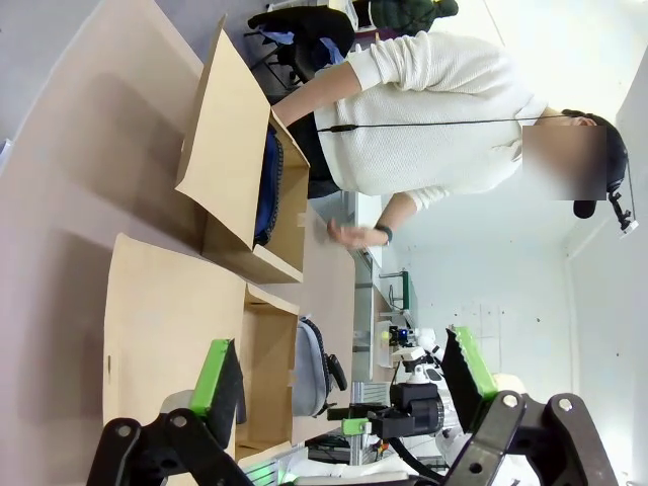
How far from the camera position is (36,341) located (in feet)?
0.904

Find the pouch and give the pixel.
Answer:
(308,367)

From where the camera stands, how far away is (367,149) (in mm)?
927

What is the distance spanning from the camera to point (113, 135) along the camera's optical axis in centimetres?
41.5

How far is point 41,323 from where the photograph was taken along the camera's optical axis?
0.284 metres

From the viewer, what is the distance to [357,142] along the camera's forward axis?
3.032 feet

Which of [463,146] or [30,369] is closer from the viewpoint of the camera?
[30,369]

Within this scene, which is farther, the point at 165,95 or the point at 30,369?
the point at 165,95

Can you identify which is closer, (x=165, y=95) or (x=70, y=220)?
(x=70, y=220)

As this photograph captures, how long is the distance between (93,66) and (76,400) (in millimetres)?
401

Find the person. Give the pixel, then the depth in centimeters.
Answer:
(426, 100), 83.2 centimeters

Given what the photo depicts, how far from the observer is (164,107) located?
1.726 ft

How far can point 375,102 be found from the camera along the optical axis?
0.869m

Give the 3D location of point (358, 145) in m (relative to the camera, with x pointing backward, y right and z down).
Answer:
(-0.927, 0.113, -0.275)

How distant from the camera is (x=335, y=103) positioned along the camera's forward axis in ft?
2.986

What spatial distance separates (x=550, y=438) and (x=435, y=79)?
2.884ft

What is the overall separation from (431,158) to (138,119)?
2.338 ft

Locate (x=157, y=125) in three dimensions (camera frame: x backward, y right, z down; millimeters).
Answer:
(-509, -244, -194)

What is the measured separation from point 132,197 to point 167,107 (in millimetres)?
187
